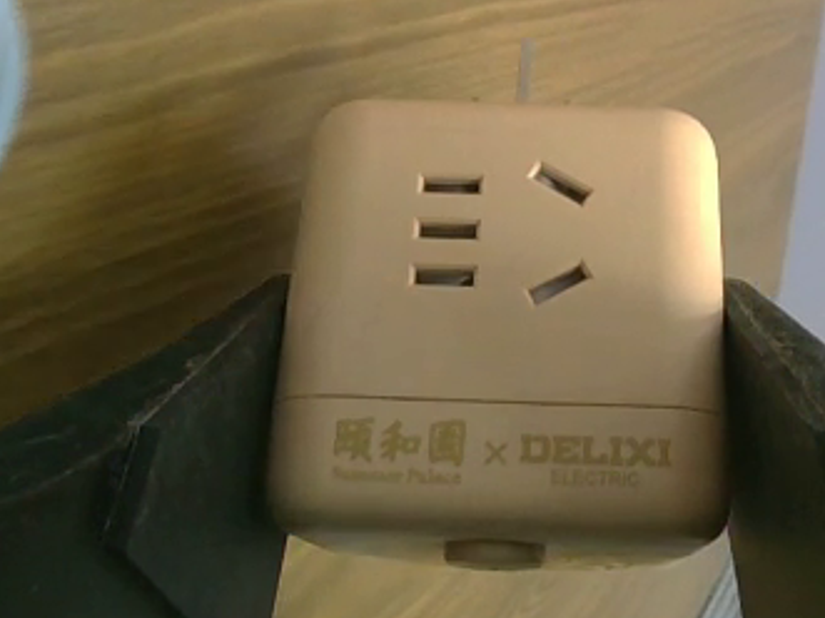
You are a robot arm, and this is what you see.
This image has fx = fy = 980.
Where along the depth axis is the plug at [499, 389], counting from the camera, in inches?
4.5 inches
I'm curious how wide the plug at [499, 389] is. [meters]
0.054 meters
